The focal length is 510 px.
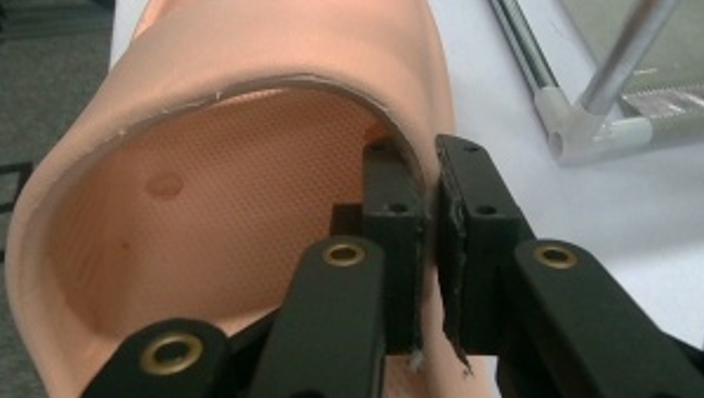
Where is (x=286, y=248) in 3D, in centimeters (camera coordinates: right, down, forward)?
(-1.9, 1.4, 15.2)

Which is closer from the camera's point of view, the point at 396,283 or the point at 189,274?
the point at 396,283

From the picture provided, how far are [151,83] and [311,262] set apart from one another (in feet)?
0.15

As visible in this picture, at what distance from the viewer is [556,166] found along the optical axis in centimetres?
18.2

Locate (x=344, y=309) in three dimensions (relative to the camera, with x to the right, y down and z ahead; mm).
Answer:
(-1, 14, 65)

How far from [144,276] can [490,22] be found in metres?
0.17

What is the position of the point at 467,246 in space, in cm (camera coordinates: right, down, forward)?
(1.9, 0.8, 8.1)

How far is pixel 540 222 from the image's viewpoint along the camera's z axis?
6.74 inches

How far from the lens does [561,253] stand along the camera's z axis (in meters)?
0.08

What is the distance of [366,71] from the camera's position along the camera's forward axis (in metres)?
0.10

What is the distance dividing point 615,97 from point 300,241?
10.8cm

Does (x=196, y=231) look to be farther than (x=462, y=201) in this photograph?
Yes

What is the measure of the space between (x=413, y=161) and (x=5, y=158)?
1.14 metres

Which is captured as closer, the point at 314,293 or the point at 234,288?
the point at 314,293

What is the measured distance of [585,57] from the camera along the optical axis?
8.17 inches

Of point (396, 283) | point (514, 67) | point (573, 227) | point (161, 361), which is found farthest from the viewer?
point (514, 67)

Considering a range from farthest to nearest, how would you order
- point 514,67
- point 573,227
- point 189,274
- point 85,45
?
point 85,45, point 514,67, point 573,227, point 189,274

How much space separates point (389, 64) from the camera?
4.03 inches

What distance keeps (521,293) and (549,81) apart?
0.15 m

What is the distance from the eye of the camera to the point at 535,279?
69 millimetres

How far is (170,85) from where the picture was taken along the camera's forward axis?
0.302ft

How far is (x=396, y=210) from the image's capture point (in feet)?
0.28

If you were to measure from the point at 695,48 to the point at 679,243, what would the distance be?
0.316 ft
